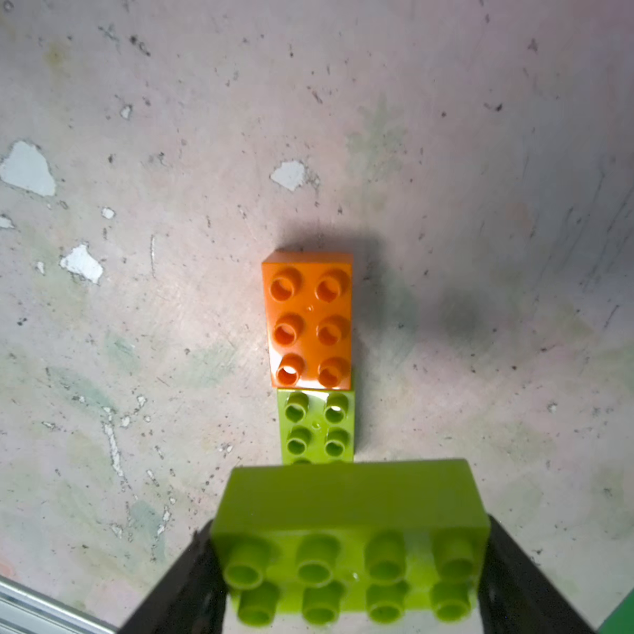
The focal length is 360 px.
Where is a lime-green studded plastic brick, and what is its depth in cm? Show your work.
Position in the image: (334, 538)
Endpoints: (214, 546), (486, 540)
Size in the image = sqrt((486 - 214)**2 + (546 - 540)**2) = 272 px
Physical size ~ 6.2 cm
Distance from the camera = focal length * physical size / size in the image = 360 * 6.2 / 272 = 8.2 cm
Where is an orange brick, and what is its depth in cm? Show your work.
Position in the image: (306, 280)
Endpoints: (306, 388), (307, 253)
Size in the image = sqrt((307 - 306)**2 + (388 - 253)**2) = 135 px
Physical size ~ 4.8 cm
Distance from the camera = focal length * physical size / size in the image = 360 * 4.8 / 135 = 12.8 cm
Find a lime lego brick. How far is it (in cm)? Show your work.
Position in the image: (317, 412)
Endpoints: (279, 427), (354, 426)
Size in the image = sqrt((354 - 279)**2 + (427 - 426)**2) = 75 px
Physical size ~ 3.1 cm
Distance from the camera = focal length * physical size / size in the image = 360 * 3.1 / 75 = 14.9 cm
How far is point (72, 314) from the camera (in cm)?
15.9
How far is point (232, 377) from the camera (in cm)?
16.6
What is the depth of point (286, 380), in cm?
13.7
